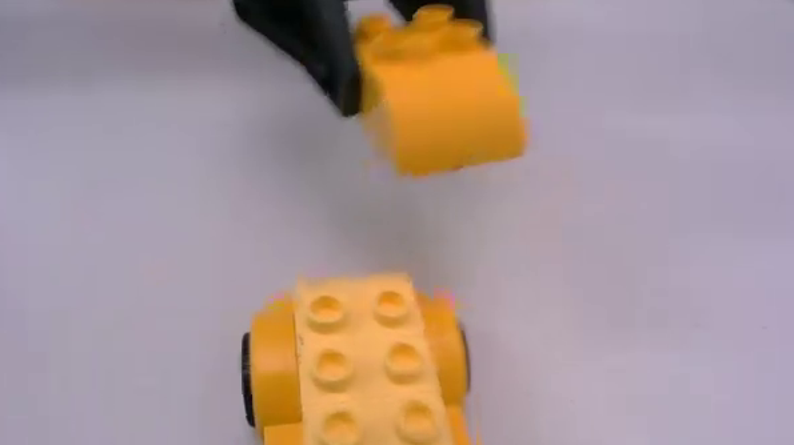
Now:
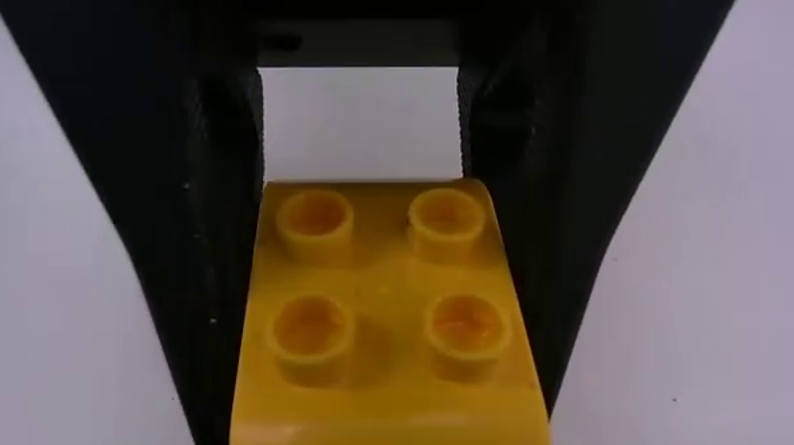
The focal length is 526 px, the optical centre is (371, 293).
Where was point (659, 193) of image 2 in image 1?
[537, 237]
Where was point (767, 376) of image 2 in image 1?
[613, 372]
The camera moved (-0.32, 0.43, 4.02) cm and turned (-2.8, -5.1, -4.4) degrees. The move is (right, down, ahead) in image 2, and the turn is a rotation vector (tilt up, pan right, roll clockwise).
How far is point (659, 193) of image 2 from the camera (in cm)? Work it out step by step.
Match in image 1: (537, 237)
Lens distortion: small
With the camera's turn undone = (537, 237) rotated by (2.8, 5.1, 4.4) degrees = (596, 224)
Parallax in x = 596 - 659 = -63 px
Pixels from centre = 596 - 371 = 225 px
Depth = (focal length * move right - pixels from centre * move ahead) / parallax = (526 * (-0.32) - 225 * 4.02) / (-63) = (-168.32 - 904.5) / (-63) = -1072.82 / (-63) = 17.0 cm
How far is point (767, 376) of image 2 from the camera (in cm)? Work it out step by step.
Match in image 1: (613, 372)
Lens distortion: small
With the camera's turn undone = (613, 372) rotated by (2.8, 5.1, 4.4) degrees = (664, 370)
Parallax in x = 664 - 767 = -103 px
Pixels from centre = 664 - 371 = 293 px
Depth = (focal length * move right - pixels from centre * move ahead) / parallax = (526 * (-0.32) - 293 * 4.02) / (-103) = (-168.32 - 1177.86) / (-103) = -1346.18 / (-103) = 13.1 cm
